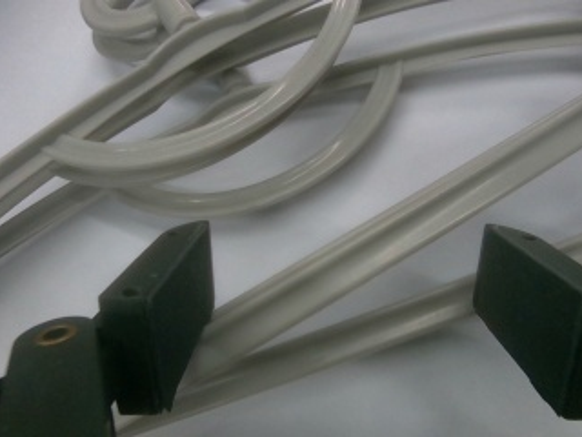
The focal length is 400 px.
the surface at 97,416 z distance from camera: 1.9 inches
the surface at 148,126 observed depth: 6.8 inches
distance camera to the surface at 44,144: 4.4 inches
distant one of the surface at 464,412, the surface at 106,203: the surface at 106,203
depth reading for the surface at 122,348: 2.6 inches
the surface at 319,139 distance from lens: 6.0 inches
the surface at 122,348–the surface at 106,203 distance: 4.2 inches
